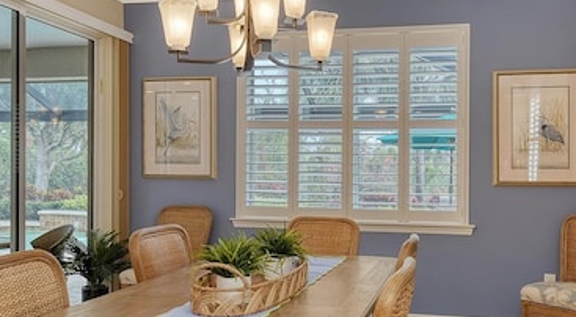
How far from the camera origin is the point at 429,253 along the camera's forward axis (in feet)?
13.4

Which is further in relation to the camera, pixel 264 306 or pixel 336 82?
pixel 336 82

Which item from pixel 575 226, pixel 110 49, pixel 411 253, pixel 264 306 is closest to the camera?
pixel 264 306

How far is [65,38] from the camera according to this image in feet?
14.3

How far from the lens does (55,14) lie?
4033 millimetres

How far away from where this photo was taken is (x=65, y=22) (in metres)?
4.20

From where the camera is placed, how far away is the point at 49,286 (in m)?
1.91

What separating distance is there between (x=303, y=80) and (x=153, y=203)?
167cm

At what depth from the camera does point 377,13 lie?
4.26m

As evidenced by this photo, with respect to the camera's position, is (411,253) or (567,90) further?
(567,90)

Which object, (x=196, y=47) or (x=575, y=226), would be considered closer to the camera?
(x=575, y=226)

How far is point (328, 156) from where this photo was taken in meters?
4.32

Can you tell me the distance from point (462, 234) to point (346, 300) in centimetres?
235

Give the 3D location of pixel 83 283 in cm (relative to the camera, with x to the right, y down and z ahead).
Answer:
(-169, 105, 471)

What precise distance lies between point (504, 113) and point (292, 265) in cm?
248

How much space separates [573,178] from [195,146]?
2.93m

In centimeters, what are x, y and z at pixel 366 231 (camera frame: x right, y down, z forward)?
(61, 56, 420)

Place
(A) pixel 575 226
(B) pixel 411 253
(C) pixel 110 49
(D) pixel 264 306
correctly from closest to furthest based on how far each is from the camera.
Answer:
(D) pixel 264 306, (B) pixel 411 253, (A) pixel 575 226, (C) pixel 110 49

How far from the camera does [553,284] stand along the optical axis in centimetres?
338

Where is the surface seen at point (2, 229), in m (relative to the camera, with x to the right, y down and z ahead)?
(-1.85, 0.47, 3.74)

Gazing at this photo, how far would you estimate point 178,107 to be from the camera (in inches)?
186

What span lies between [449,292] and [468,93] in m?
1.49

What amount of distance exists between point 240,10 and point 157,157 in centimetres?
247
